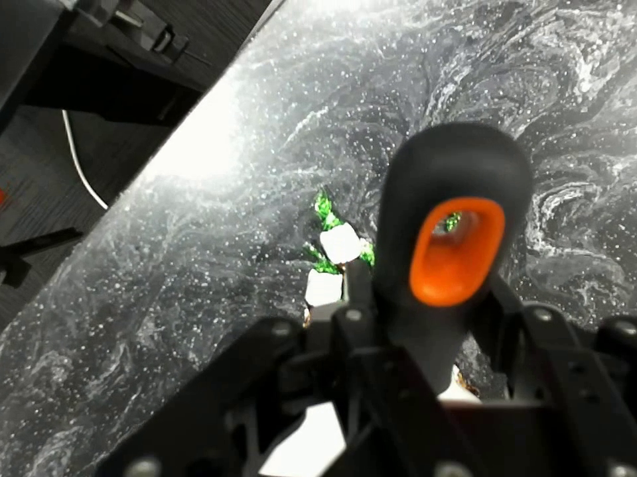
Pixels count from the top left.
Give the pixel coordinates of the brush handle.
(456, 159)
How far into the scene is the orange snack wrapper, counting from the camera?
I can't tell, because I don't see any orange snack wrapper.
